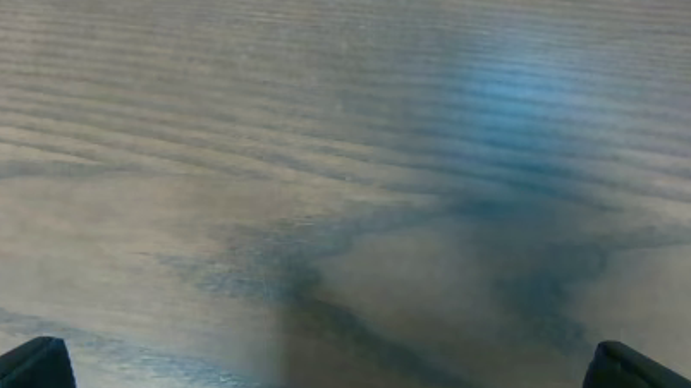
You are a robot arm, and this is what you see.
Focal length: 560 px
The photo places point (409,86) at a depth of 0.233 m.
The scene depth at point (253,121) is 0.231 m.
Of point (148,342) and point (117,7), the camera is closer to point (148,342).
Point (83,210) lies at roughly 0.220 m from the camera.
Along the camera's viewing axis, point (258,289) is 0.205 m out.
The 3D distance between point (148,342) and point (409,86) comes to 0.142 m.
